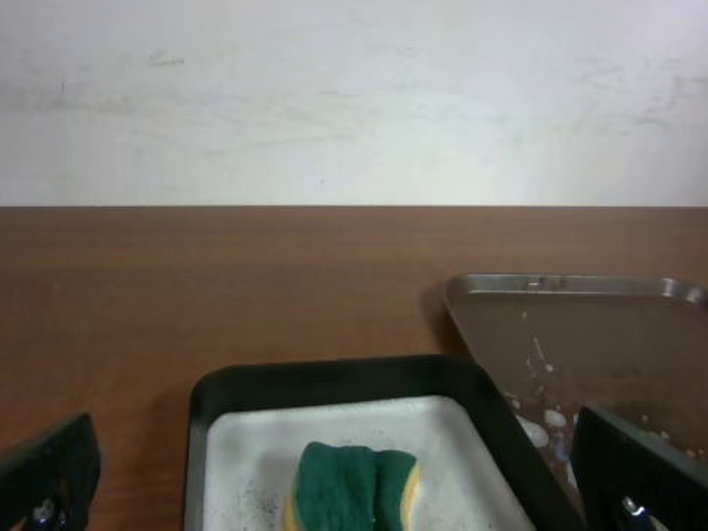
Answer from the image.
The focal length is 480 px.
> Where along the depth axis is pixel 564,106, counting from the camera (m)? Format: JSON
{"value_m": 0.666}
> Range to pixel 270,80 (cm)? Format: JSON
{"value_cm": 56.1}
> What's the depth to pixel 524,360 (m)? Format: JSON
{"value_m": 0.402}
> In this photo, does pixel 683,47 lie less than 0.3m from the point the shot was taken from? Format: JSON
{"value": false}
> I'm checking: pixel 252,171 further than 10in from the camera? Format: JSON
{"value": true}
